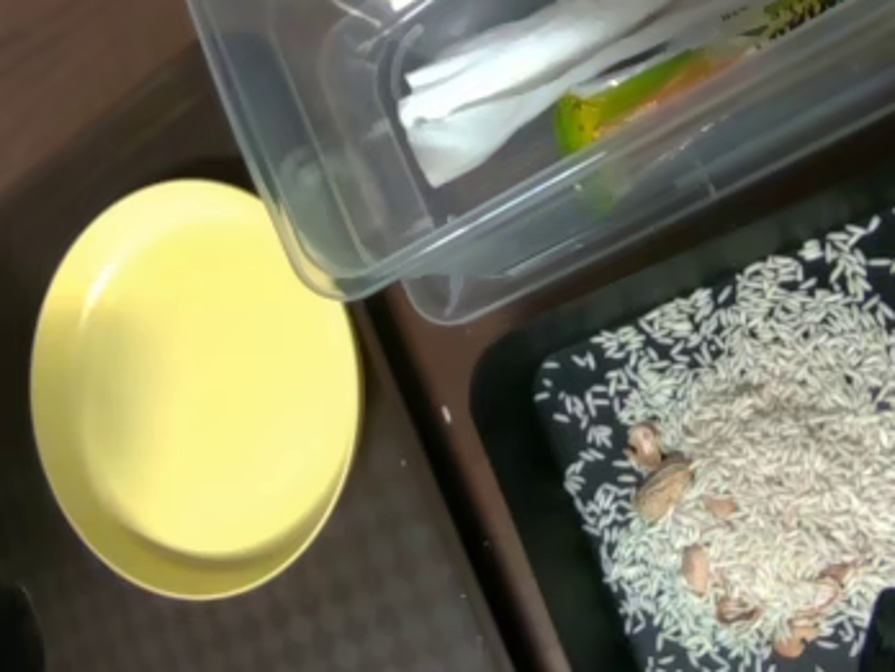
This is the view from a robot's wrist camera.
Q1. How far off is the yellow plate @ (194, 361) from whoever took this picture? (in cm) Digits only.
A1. 38.6

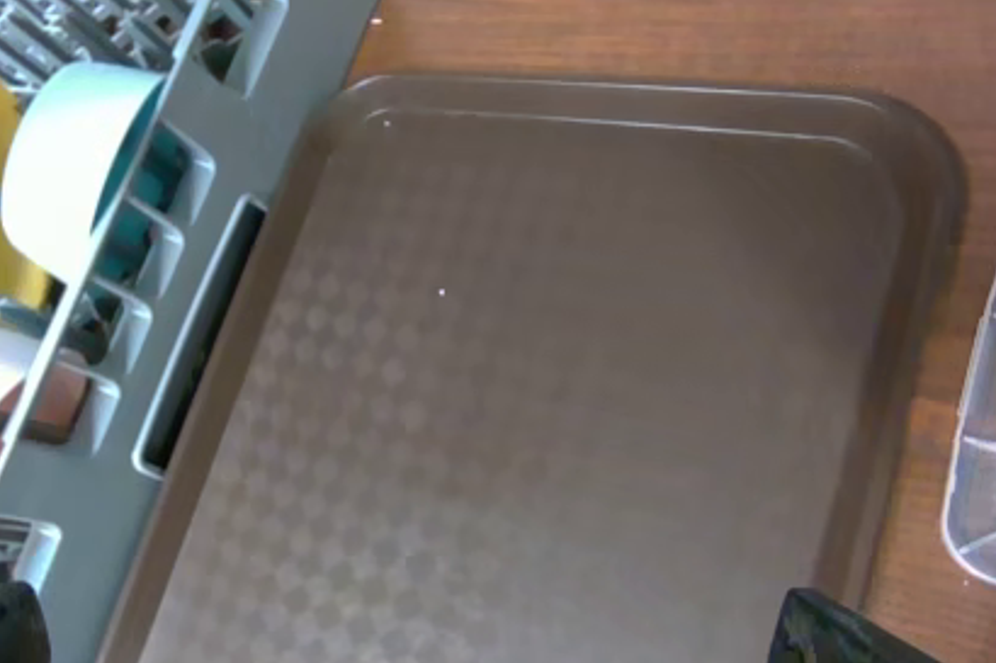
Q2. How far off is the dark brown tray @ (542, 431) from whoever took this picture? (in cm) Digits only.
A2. 33.3

